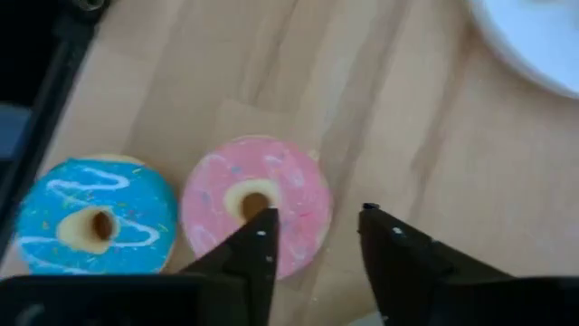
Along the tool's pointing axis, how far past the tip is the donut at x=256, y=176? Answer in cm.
Around 4.8 cm forward.
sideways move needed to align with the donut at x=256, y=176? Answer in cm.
Just about 2.9 cm left.
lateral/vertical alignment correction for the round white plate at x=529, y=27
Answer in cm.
14.6 cm right and 7.2 cm up in the gripper frame.
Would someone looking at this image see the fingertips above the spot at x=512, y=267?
Yes.
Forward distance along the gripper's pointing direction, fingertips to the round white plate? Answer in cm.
Approx. 11.4 cm.
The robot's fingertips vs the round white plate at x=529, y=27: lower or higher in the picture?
The robot's fingertips are lower in the picture.
